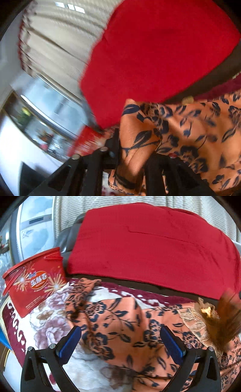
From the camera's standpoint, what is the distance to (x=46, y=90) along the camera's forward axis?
105.6 centimetres

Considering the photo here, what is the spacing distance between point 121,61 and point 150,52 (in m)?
0.153

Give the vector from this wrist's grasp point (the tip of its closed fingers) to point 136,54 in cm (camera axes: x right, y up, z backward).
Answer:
(5.8, 24.0, -20.2)

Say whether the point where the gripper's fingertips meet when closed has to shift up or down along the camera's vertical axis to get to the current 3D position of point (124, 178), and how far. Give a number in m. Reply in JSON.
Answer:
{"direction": "down", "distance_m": 0.031}

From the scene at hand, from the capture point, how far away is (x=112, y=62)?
1.458ft

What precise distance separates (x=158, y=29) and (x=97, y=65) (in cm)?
42.8

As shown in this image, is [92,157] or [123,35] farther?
[123,35]

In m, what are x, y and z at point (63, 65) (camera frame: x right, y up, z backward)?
(-0.675, 0.466, -0.848)

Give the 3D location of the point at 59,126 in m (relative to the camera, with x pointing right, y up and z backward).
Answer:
(-0.875, -0.304, -1.086)

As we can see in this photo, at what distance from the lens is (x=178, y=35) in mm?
191

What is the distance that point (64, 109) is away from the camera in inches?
46.53

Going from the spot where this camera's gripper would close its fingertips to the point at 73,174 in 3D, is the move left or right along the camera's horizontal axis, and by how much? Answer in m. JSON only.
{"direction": "left", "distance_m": 0.035}

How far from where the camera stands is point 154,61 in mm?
289

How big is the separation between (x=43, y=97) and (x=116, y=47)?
51.30 inches

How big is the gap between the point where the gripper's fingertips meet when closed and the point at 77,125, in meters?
1.317

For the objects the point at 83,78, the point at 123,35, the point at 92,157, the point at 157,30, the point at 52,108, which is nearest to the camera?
the point at 92,157

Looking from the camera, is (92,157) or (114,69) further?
(114,69)

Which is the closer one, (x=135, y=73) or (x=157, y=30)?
(x=157, y=30)

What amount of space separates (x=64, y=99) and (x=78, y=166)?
1419 millimetres

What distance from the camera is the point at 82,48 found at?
2.266 feet

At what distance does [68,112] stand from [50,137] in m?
0.593

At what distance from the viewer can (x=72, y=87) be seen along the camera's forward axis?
3.610 ft

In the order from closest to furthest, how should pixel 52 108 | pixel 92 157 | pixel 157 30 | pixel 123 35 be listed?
pixel 92 157 → pixel 157 30 → pixel 123 35 → pixel 52 108

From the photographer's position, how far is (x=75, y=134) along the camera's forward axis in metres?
1.190

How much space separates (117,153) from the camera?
0.250 ft

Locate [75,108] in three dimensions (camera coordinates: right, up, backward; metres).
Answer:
(-0.691, -0.055, -1.279)

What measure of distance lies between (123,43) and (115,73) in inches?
6.27
